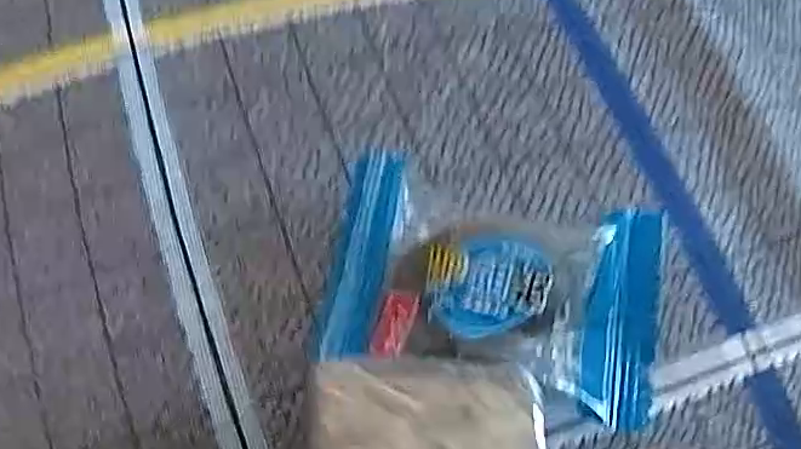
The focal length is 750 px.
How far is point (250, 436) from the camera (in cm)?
13.3
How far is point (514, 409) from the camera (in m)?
0.113
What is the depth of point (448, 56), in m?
0.166
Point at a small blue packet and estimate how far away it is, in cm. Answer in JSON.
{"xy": [430, 276], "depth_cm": 12.7}
